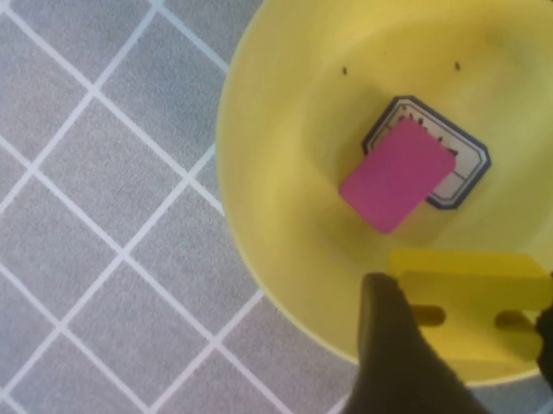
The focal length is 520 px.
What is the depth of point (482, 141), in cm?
17.1
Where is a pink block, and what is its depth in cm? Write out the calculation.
Location: (397, 176)
Edges: (360, 214), (434, 137)
Size in the image = √((434 - 360)² + (214 - 137)²) = 107 px
Real size ≈ 3.3 cm
Distance = focal length · real size / size in the image = 520 · 3.3 / 107 = 16.0 cm
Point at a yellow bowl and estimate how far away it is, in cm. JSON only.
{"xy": [276, 156], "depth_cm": 17.1}
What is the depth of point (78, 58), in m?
0.194
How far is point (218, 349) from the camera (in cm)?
19.5
